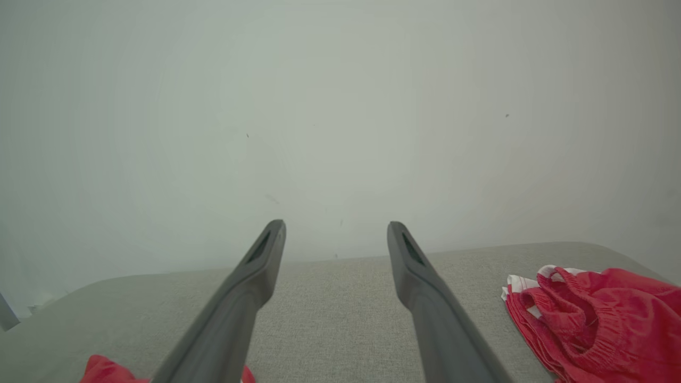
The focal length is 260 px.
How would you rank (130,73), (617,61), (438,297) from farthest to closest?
(130,73), (617,61), (438,297)

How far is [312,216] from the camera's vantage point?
25.70 inches

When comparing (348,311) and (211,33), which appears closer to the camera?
(348,311)

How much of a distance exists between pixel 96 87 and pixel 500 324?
95.2 cm

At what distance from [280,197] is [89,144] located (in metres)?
0.553

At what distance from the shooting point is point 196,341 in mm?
59

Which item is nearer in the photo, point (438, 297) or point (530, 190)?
point (438, 297)

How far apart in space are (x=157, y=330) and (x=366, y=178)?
454mm

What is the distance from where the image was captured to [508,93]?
0.515 m

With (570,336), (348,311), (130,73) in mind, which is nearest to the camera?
(570,336)

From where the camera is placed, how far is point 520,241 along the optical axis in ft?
1.950

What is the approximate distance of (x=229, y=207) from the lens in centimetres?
68.0

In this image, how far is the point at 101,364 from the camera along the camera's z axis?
251 mm

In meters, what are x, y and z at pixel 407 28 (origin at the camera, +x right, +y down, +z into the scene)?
(0.132, -0.317, 0.508)

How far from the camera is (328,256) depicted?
67.8cm

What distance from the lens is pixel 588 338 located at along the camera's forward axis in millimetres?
207

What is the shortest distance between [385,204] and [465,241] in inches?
8.10

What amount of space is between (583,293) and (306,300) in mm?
304

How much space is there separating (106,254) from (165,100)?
1.775 ft

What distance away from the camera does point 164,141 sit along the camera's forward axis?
2.150 ft

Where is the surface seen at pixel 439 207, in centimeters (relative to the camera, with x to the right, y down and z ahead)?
(22.8, 3.6, 60.0)

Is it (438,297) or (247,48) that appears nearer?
(438,297)

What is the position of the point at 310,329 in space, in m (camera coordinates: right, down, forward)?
(-0.032, 0.159, 0.303)
